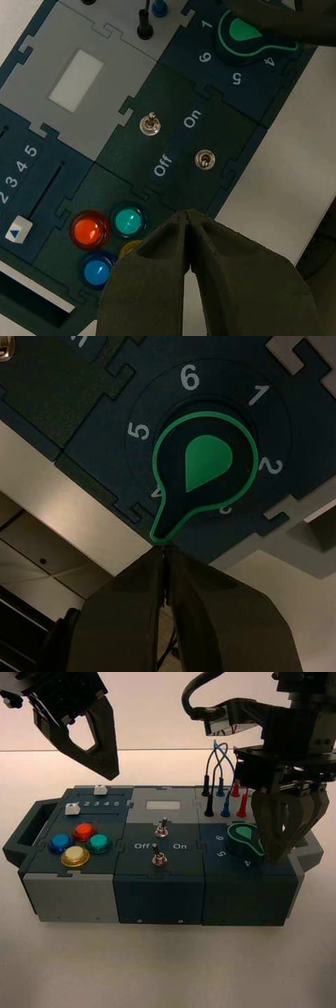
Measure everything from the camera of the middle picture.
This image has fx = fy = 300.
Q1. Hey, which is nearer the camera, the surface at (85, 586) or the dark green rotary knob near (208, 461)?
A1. the dark green rotary knob near (208, 461)

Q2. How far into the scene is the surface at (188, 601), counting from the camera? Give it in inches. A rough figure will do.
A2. 4 inches

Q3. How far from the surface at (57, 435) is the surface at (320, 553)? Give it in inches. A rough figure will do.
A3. 6 inches

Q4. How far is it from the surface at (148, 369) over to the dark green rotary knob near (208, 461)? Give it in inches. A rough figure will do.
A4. 2 inches

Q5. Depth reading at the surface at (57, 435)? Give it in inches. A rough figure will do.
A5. 6 inches

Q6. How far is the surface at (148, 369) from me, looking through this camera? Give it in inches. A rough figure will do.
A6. 5 inches

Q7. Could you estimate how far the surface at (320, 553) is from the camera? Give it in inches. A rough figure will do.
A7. 6 inches

